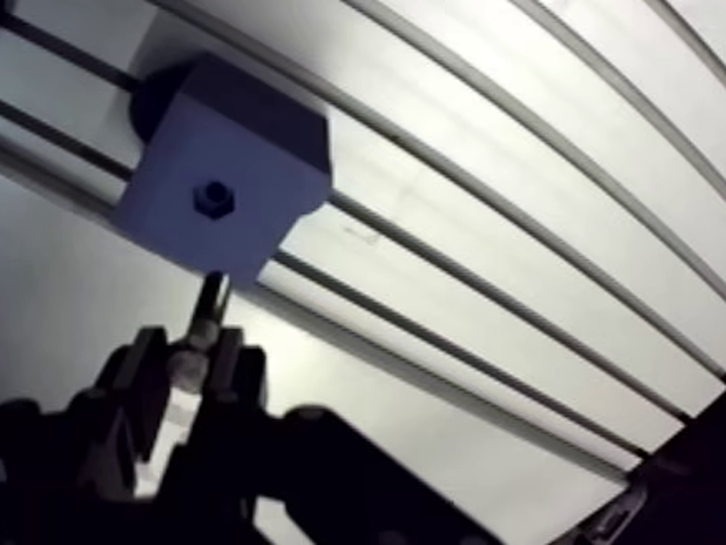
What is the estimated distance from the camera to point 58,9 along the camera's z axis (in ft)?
0.928

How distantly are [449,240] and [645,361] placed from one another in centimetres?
19.1

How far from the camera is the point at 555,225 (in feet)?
1.215

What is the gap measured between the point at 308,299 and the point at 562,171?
17.2cm

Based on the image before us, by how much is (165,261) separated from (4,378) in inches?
6.79

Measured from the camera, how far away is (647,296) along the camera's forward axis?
0.403 meters

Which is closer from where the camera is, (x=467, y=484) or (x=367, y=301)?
(x=367, y=301)

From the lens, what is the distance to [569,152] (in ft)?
1.162

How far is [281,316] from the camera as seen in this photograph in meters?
0.387

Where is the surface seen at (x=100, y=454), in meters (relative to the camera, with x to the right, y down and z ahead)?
(-0.049, 0.034, 0.109)

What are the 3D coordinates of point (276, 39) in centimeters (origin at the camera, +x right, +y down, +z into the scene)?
(-4.2, -11.7, 30.3)

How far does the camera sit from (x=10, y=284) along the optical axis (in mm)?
363

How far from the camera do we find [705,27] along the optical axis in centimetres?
30.2

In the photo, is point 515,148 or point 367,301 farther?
point 367,301

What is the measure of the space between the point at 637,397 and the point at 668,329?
0.063m

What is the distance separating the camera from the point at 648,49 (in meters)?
0.310

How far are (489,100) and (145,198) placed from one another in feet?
0.603

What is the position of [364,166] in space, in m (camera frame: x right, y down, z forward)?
(0.001, -0.058, 0.346)

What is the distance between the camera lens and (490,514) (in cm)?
51.2

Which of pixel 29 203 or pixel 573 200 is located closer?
pixel 29 203

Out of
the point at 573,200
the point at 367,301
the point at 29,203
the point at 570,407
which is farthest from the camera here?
the point at 570,407

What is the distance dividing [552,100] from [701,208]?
0.132 meters

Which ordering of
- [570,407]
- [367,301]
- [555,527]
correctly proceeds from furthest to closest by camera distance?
[555,527] → [570,407] → [367,301]
